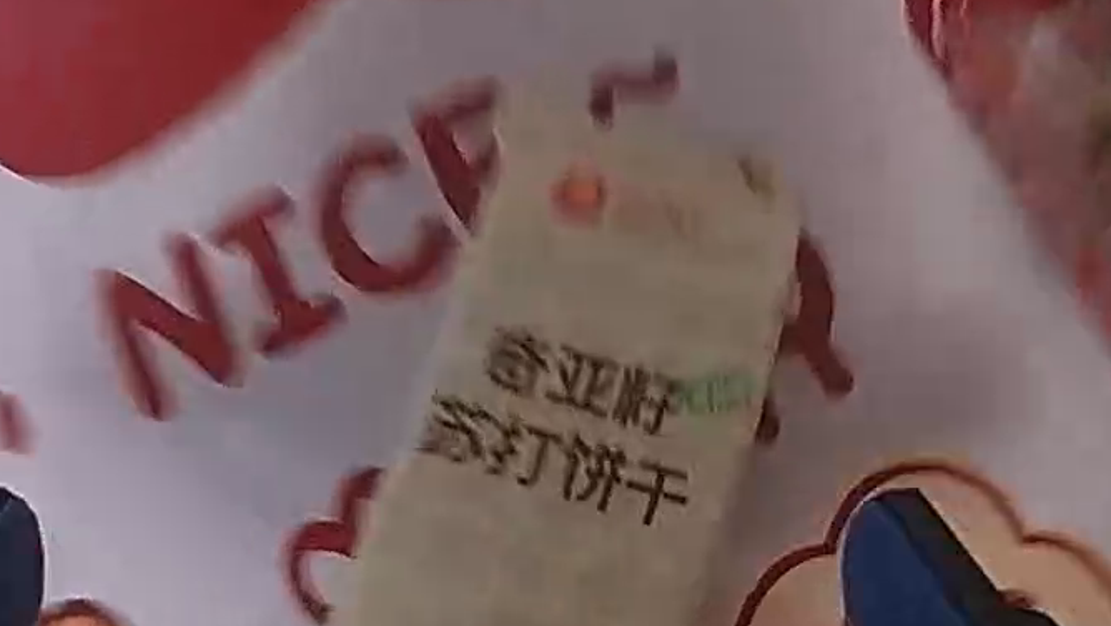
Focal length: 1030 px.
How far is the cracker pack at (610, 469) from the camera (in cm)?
17.6
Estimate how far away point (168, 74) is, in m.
0.215
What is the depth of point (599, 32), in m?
0.209
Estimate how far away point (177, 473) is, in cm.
18.5
